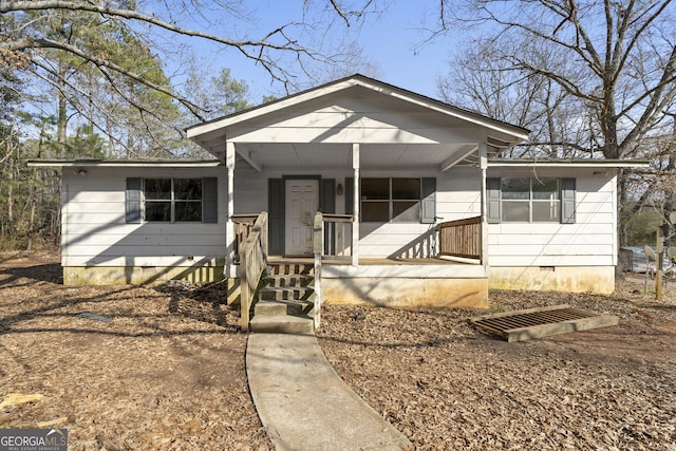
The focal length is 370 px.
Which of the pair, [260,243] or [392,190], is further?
[392,190]

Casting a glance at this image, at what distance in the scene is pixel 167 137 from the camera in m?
21.6

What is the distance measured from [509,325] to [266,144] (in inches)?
201

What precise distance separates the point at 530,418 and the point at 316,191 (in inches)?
271

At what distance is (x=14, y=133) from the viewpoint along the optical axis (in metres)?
15.5

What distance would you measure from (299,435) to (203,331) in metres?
3.05

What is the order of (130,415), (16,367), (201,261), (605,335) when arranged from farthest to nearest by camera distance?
(201,261), (605,335), (16,367), (130,415)

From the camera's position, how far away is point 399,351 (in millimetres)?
4559

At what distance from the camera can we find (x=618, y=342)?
4992 millimetres

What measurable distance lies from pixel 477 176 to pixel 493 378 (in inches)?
239

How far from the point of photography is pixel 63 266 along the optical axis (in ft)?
28.6

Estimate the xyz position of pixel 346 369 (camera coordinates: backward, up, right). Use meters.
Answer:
(-3.95, -1.52, 0.09)

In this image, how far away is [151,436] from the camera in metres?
2.58

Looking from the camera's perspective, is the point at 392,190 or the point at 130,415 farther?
the point at 392,190

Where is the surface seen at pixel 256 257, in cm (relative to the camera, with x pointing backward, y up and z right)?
(-602, -51, -132)

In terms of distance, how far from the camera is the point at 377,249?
887 centimetres

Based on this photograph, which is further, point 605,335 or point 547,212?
point 547,212

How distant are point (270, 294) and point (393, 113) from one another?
3.82 metres

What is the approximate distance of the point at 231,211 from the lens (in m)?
6.71

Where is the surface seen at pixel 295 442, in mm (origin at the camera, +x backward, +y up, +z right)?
(-2557, -1481, -293)

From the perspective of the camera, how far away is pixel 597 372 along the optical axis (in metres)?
3.88

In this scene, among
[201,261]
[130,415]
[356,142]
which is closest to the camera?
[130,415]

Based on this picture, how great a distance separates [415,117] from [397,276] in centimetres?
287
